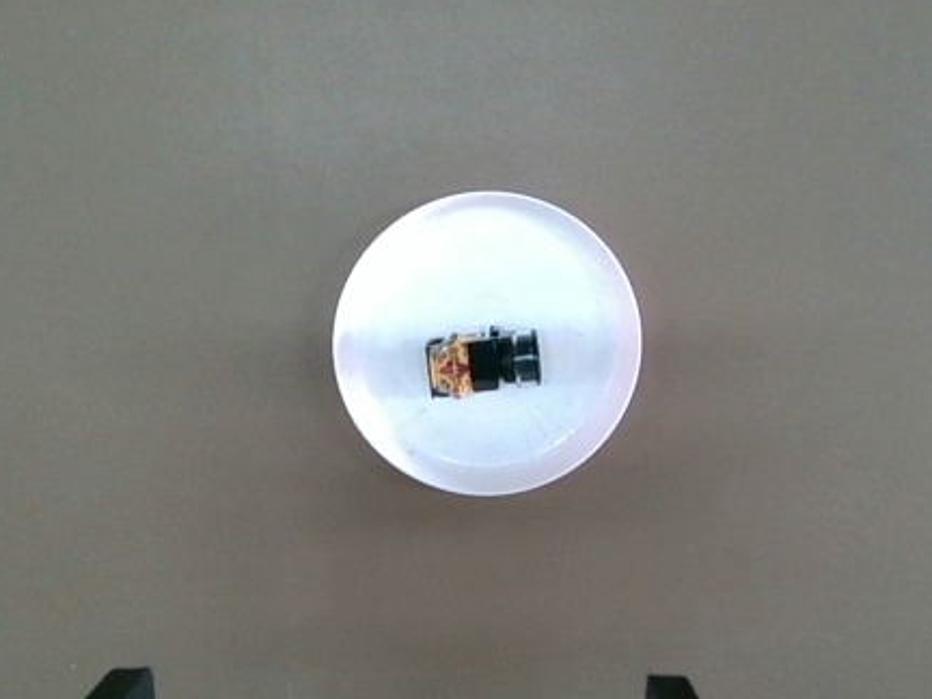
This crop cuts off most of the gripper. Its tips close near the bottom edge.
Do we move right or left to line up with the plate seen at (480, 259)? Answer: Hmm, right.
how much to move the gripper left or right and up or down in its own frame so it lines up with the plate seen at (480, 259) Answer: Move the gripper 1.0 in right and 3.9 in up.
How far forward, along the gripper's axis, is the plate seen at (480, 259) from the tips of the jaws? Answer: 13.9 in from the fingertips.
